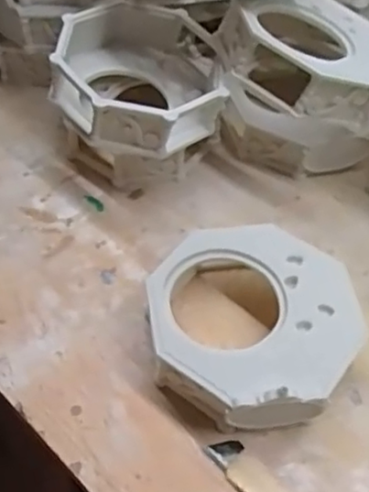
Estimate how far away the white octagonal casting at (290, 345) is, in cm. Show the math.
Endpoints: (149, 326), (366, 326)
Real size: about 12.7 cm
Apparent size = 366 - 149 = 217 px
Focal length: about 620 px
Depth = focal length * real size / apparent size = 620 * 12.7 / 217 = 36.3 cm
